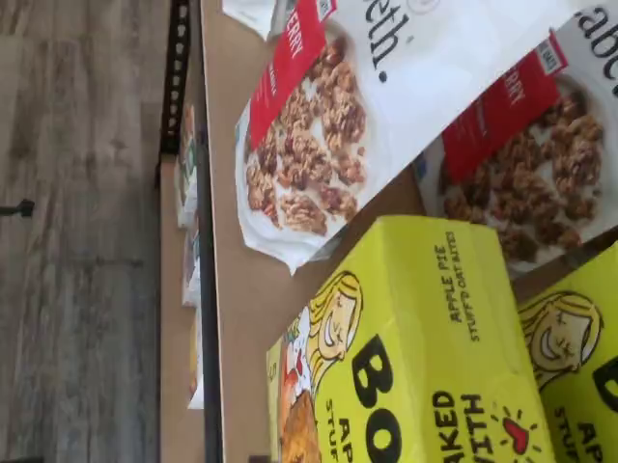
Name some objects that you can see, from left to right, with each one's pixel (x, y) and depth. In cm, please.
- white granola bag: [351, 92], 25.9 cm
- yellow snack box: [413, 349], 18.2 cm
- white granola bag: [551, 189], 31.4 cm
- yellow snack box: [571, 330], 24.9 cm

